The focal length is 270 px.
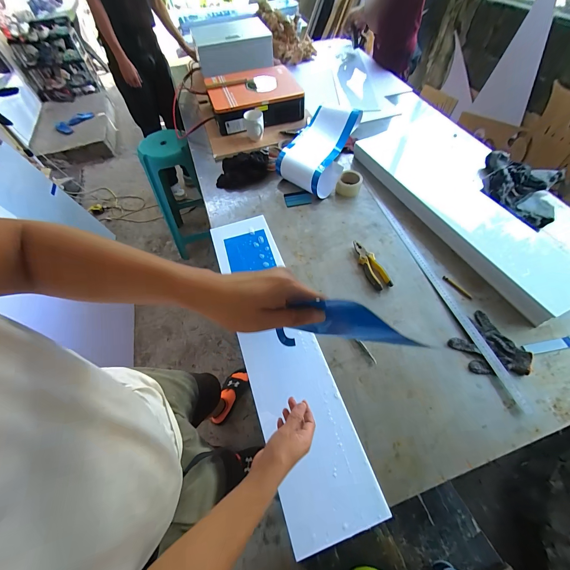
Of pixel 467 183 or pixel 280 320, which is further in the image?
pixel 467 183

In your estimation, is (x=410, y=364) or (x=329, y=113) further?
(x=329, y=113)

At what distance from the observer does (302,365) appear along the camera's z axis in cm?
69.0

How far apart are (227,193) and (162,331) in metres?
0.926

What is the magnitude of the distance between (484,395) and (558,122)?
1579 millimetres

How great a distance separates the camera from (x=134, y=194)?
212.6cm

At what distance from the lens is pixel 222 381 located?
139.6 cm

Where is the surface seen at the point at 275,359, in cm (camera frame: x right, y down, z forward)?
(-2.4, 19.8, 70.3)

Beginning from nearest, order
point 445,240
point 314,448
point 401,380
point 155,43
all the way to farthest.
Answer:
point 314,448, point 401,380, point 445,240, point 155,43

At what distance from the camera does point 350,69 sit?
5.608 ft

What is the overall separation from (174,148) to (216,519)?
145.2 cm

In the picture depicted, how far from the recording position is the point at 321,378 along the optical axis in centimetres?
66.8

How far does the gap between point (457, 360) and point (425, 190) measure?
1.751m

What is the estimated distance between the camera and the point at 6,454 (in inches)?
8.41

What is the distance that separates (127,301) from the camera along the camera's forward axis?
33.0 centimetres

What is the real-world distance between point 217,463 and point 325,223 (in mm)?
774

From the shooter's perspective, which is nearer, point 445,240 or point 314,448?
point 314,448

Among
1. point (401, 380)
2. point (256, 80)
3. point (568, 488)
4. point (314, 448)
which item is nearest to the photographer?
point (314, 448)

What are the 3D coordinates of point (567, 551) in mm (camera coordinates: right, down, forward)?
(985, 929, 926)

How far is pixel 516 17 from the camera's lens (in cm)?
137.2

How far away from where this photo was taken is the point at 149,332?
1.551 metres

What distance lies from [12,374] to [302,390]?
54.1 cm

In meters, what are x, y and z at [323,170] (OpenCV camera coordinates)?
(0.144, -0.426, 0.988)
